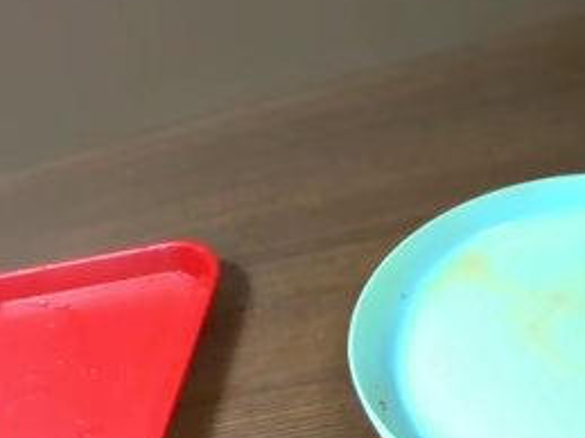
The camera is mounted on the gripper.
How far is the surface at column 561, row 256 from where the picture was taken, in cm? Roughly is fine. 34 centimeters
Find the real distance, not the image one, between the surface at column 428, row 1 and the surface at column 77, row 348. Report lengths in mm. 362 millimeters
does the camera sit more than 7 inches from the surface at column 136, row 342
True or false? true
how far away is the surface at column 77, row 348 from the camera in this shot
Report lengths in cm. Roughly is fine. 42 centimeters
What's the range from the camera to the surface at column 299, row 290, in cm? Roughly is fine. 40 centimeters
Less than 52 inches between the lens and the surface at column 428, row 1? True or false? true
